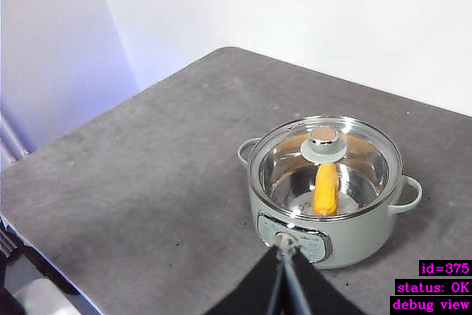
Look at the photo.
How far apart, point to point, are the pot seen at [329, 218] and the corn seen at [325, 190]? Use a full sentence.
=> The direct distance between the pot seen at [329, 218] and the corn seen at [325, 190] works out to 9.8 centimeters.
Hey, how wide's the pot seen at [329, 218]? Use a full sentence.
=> For the pot seen at [329, 218], the width is 24.4 centimeters.
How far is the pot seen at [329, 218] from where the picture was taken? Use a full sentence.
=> The pot seen at [329, 218] appears at a camera distance of 53.8 centimeters.
